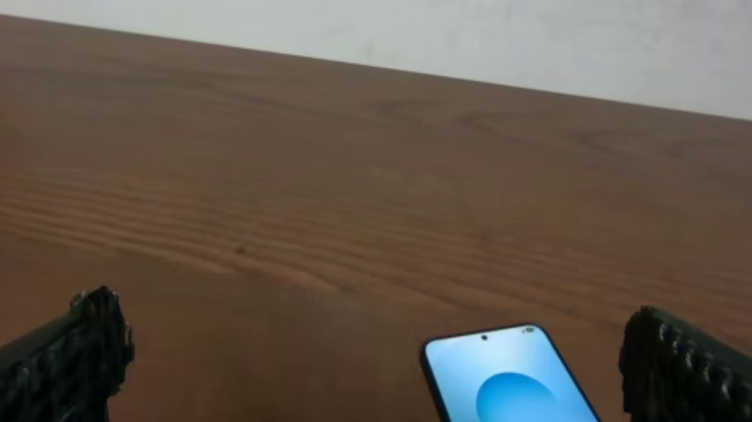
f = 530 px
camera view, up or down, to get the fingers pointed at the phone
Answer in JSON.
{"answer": "down"}
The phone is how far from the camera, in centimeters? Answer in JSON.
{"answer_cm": 26.3}
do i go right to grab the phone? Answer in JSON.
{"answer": true}
